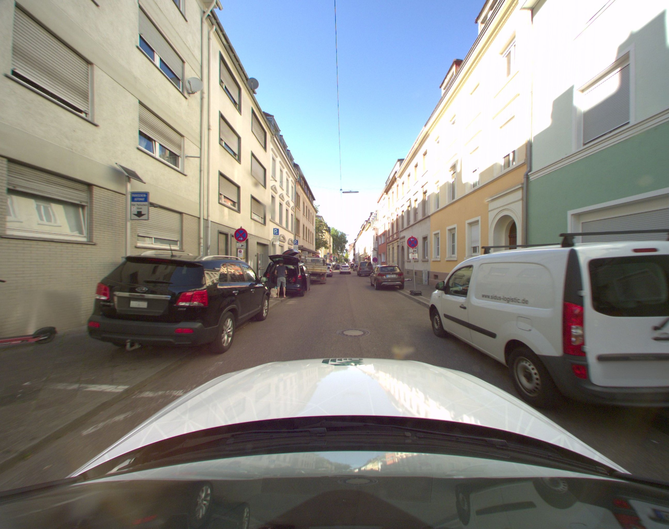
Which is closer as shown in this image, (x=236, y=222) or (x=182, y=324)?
(x=182, y=324)

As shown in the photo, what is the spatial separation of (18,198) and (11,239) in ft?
2.95

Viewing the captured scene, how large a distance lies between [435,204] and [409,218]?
6762mm

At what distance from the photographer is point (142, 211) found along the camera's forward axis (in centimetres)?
659

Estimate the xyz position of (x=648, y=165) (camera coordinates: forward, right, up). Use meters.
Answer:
(5.03, 6.21, 1.94)

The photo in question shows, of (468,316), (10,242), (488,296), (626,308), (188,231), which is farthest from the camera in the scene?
(188,231)

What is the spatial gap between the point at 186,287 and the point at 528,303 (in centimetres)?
458

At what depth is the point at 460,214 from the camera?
42.7 ft

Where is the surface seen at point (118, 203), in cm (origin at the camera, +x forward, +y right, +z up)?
(658, -580, 155)

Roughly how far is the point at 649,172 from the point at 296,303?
1001cm

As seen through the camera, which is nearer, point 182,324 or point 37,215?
point 182,324

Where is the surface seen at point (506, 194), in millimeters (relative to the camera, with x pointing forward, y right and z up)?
(9239, 6180, 2507)

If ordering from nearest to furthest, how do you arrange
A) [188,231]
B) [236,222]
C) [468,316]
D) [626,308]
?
[626,308]
[468,316]
[188,231]
[236,222]

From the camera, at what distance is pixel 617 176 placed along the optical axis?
560cm

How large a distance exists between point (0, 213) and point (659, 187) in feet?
39.6

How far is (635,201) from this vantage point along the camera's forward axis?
17.3ft

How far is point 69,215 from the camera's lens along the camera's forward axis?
6.60 m

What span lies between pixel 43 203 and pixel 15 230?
3.06ft

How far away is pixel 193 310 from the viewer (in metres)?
3.77

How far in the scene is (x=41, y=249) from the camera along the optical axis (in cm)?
492

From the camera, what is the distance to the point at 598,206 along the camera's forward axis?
19.5 ft

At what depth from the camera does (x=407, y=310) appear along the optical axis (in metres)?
8.45
